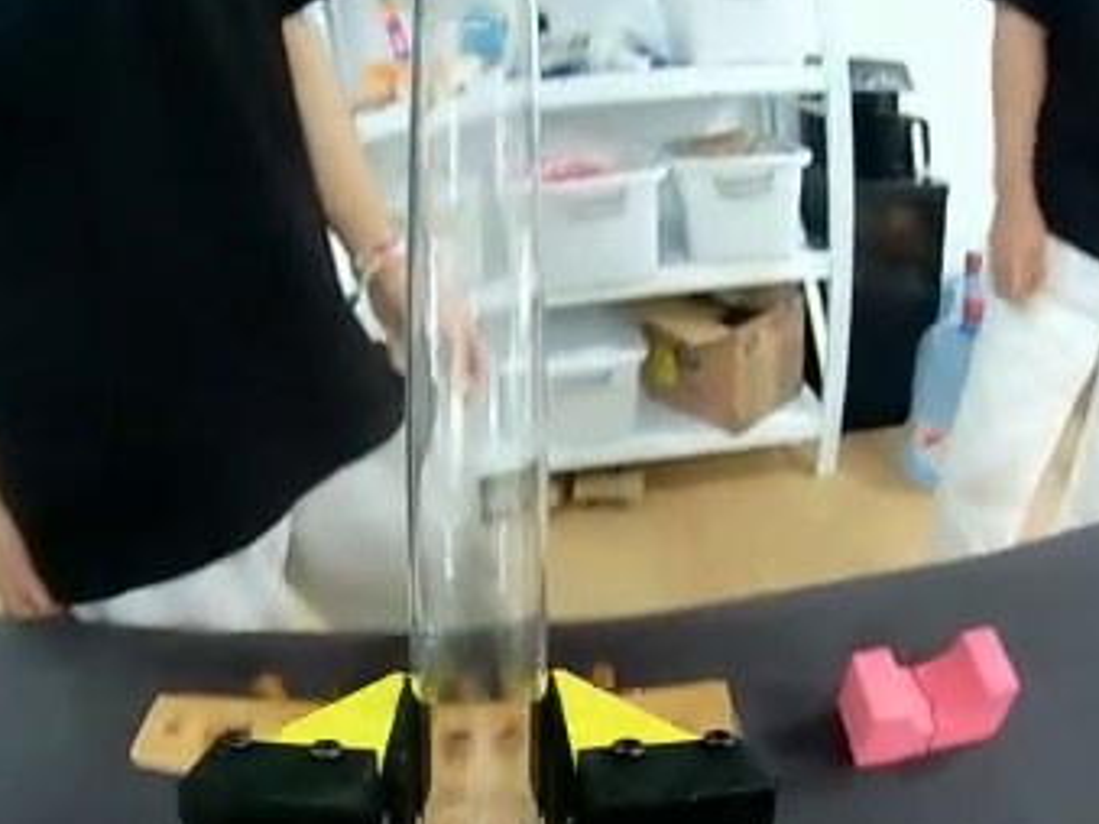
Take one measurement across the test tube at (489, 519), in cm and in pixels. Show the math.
Actual span ≈ 2.0 cm
Opposite edges: (410, 519), (546, 519)
Apparent span = 546 - 410 = 136 px
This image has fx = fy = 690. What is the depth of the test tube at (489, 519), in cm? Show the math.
Distance from the camera = focal length · actual span / apparent span = 690 · 2.0 / 136 = 10.1 cm
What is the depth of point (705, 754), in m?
0.080
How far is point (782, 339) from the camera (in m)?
1.535
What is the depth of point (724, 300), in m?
1.603
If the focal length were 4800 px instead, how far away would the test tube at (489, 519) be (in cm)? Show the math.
Distance from the camera = focal length · actual span / apparent span = 4800 · 2.0 / 136 = 70.6 cm
